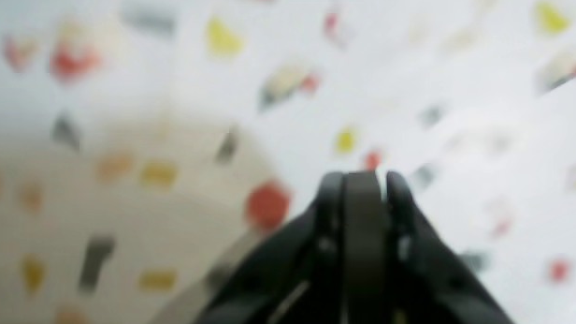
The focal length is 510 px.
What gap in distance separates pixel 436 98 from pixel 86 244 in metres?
0.106

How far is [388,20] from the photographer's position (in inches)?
6.03

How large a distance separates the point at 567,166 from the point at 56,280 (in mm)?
147

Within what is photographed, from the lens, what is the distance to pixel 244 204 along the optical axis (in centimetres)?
14.5

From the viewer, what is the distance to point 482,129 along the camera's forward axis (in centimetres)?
14.6

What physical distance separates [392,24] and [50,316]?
0.124 m

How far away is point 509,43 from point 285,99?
6.9 centimetres

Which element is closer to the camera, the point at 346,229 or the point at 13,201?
the point at 346,229

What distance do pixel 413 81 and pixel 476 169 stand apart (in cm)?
3.2

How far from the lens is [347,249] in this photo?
9.4cm

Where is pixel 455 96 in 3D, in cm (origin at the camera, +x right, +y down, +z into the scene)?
(5.0, -1.9, 14.8)

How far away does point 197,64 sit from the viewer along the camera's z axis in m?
0.152

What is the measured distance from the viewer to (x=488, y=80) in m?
0.148

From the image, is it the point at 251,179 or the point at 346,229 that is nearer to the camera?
the point at 346,229

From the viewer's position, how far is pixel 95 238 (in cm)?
14.4

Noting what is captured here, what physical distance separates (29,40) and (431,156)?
4.48 inches

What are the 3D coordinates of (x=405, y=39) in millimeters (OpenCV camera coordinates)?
(35, -35, 152)

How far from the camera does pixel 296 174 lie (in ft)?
0.479

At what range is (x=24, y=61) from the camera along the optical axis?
0.151m

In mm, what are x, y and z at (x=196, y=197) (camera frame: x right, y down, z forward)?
(-25, 10, 146)

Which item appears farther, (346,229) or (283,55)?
(283,55)
